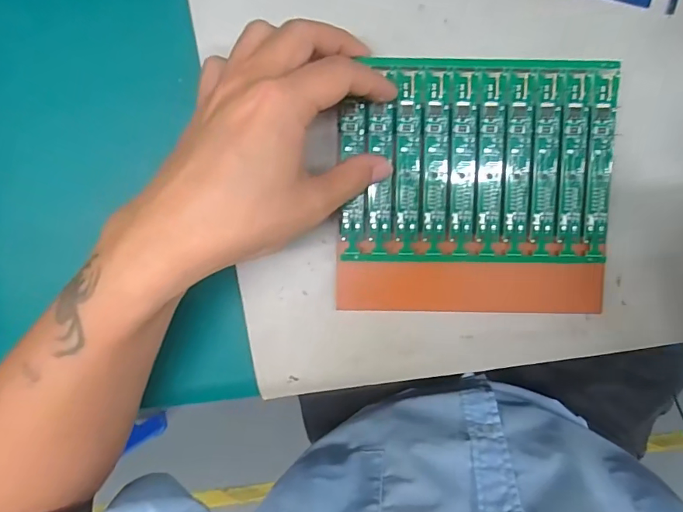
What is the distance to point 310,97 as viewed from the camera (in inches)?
8.78

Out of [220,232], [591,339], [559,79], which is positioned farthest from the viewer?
[591,339]

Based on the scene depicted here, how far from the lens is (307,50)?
24.6cm

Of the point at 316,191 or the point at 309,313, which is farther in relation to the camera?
the point at 309,313

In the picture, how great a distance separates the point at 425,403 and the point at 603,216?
231 mm

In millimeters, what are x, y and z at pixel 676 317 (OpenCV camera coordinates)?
(218, 40, 279)

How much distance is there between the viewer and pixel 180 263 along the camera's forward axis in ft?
0.72

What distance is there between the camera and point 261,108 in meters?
0.21

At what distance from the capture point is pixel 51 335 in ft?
0.78

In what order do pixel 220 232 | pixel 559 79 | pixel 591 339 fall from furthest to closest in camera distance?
1. pixel 591 339
2. pixel 559 79
3. pixel 220 232

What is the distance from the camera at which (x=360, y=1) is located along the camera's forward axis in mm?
289

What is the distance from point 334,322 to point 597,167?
0.19m

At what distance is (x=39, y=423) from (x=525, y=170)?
0.974 ft

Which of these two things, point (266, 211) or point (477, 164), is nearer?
point (266, 211)

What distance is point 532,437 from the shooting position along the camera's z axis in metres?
0.36

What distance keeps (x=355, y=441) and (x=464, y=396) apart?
0.11m

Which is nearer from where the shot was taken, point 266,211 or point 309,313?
point 266,211

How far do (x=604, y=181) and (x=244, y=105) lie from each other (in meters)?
0.21

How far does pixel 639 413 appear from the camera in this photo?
1.578 feet

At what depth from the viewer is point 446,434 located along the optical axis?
1.200 ft

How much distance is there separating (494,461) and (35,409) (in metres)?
0.29

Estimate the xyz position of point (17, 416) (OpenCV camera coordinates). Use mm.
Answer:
(-160, 80, 250)

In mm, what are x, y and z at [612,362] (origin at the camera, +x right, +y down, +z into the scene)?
(289, 114, 463)
